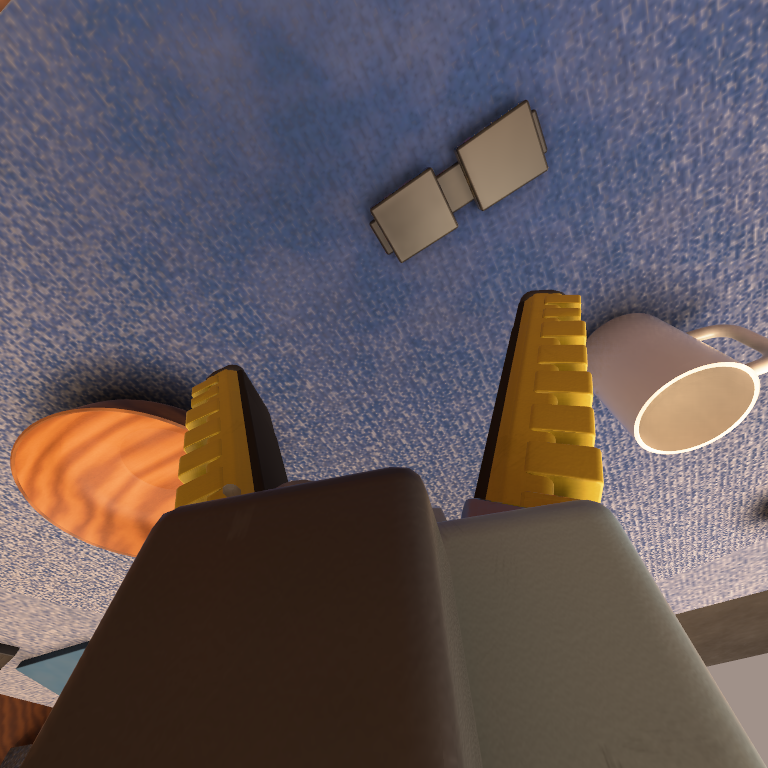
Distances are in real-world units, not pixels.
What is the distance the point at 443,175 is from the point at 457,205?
22 millimetres

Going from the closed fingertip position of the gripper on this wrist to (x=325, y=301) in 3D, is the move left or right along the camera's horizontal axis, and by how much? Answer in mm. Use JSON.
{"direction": "left", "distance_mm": 49}

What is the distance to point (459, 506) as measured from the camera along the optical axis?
46.1 cm

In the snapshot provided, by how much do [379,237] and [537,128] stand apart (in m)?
0.125

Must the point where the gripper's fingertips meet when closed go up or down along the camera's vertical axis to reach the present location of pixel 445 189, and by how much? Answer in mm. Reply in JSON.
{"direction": "up", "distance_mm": 129}

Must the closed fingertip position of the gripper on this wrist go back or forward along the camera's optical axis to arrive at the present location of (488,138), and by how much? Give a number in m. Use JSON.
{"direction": "forward", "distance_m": 0.087}

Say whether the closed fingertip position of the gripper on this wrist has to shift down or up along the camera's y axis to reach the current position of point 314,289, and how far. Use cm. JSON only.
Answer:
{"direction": "up", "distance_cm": 6.9}

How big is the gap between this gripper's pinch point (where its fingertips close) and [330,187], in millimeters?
176

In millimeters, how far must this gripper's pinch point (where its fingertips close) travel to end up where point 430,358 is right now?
199

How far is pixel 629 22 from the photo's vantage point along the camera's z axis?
0.212 metres

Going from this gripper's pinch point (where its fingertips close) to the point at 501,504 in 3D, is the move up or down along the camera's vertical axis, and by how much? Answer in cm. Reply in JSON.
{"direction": "down", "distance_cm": 3.1}

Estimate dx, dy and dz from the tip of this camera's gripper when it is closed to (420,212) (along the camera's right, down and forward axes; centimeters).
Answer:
(2.7, -11.3, 10.9)

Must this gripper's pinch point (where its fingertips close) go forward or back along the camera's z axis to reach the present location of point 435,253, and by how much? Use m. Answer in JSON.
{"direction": "forward", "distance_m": 0.140}

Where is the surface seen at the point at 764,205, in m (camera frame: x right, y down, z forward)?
(0.295, -0.138, 0.273)

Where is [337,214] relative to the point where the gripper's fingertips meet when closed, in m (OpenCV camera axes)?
(-0.034, -0.117, 0.121)

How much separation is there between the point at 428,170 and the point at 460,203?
3.5 cm

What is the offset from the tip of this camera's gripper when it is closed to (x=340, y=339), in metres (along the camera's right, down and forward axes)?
(-0.038, -0.031, 0.178)

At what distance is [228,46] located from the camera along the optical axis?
0.690 ft

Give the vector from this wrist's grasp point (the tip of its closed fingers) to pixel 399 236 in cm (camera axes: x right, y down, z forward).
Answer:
(1.3, -9.9, 11.7)

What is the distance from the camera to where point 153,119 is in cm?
22.8
